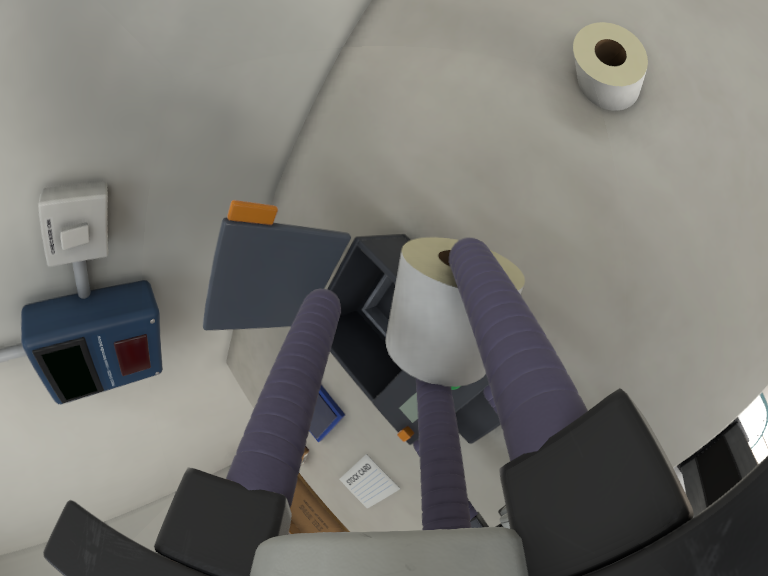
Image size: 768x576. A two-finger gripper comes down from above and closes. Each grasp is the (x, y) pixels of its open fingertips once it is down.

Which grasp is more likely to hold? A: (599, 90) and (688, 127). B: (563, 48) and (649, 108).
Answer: B

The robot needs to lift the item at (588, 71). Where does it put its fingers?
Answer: [[563, 61], [655, 84]]

